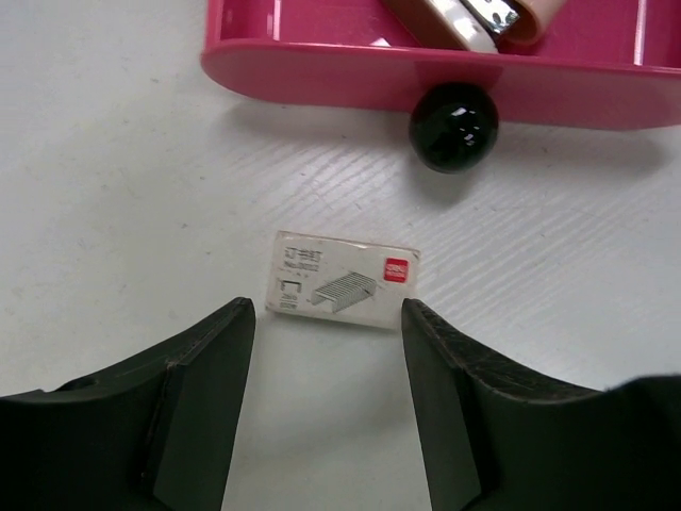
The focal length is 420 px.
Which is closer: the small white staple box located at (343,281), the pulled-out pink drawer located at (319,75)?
Looks like the pulled-out pink drawer.
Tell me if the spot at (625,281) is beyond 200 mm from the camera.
no
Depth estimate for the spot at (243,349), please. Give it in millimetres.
I'd say 133 mm.
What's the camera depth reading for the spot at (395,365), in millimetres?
I'd say 165 mm.
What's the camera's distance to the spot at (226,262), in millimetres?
About 170 mm.
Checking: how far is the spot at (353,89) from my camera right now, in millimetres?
Roughly 150 mm.
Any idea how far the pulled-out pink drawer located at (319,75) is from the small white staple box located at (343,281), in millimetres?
Estimated: 75 mm.
